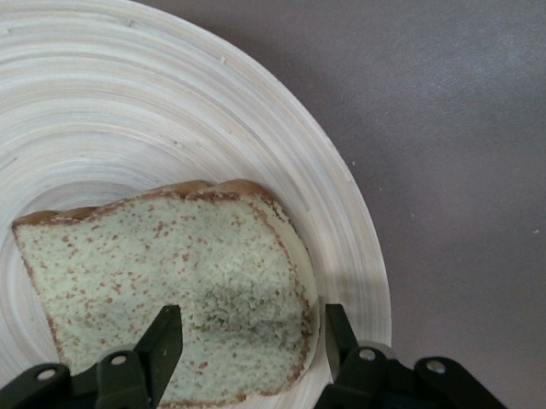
the bread at pixel 164,280 lateral offset: 40 mm left.
the plate at pixel 118,86 lateral offset: 60 mm left.
Gripper-view vertical move to the plate at pixel 118,86: Up.
